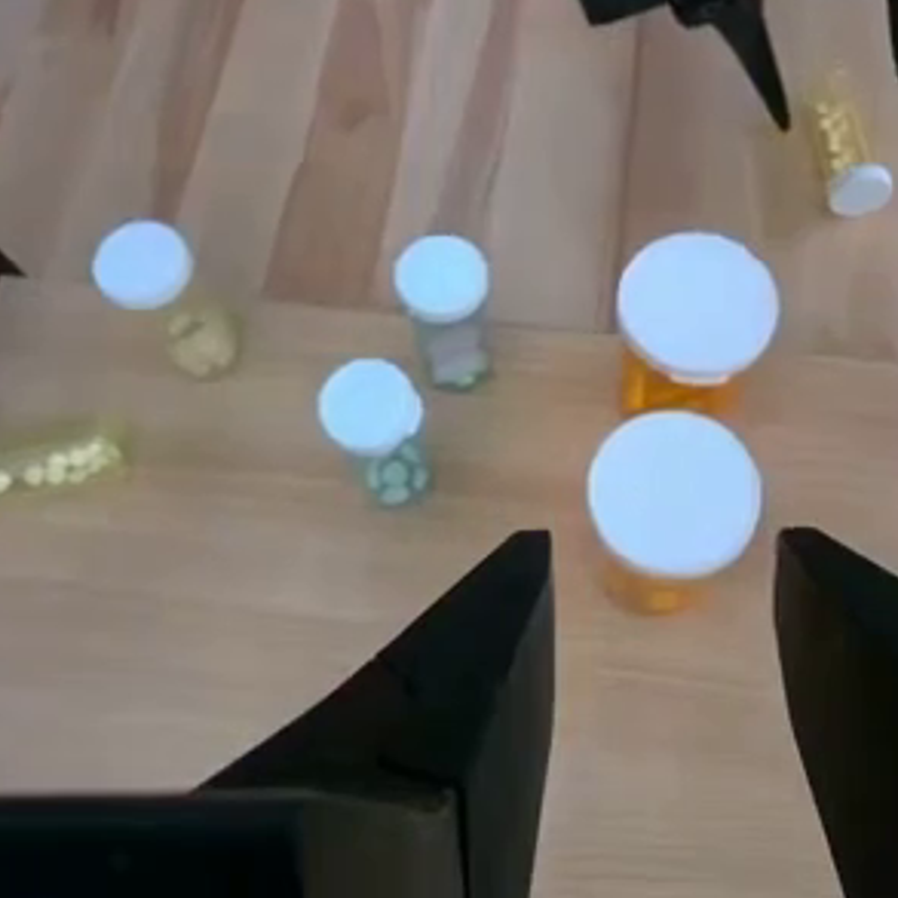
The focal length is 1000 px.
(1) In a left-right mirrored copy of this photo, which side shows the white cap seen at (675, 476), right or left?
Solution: left
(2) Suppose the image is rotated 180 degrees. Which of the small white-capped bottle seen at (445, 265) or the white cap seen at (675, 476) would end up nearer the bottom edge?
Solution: the small white-capped bottle
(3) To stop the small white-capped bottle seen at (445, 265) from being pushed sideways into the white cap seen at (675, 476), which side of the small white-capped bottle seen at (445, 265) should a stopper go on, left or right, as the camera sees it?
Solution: right
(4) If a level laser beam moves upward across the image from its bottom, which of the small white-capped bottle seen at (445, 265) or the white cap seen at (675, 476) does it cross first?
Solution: the white cap
